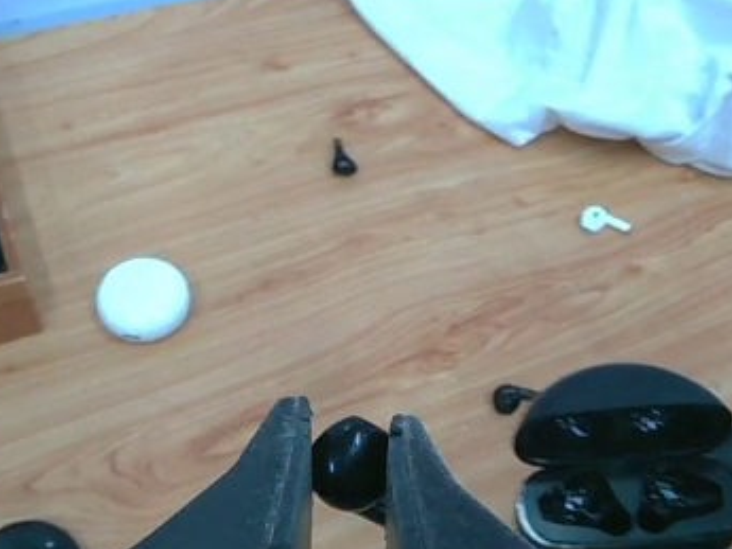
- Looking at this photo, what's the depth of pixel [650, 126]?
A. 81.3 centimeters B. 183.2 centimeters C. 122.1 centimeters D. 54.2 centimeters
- D
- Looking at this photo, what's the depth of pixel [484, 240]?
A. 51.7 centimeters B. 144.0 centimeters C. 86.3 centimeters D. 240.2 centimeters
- A
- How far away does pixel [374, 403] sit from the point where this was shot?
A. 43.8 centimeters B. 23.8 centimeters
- A
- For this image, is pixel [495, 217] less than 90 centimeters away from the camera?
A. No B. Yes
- B
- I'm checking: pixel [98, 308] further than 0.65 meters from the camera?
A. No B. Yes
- A
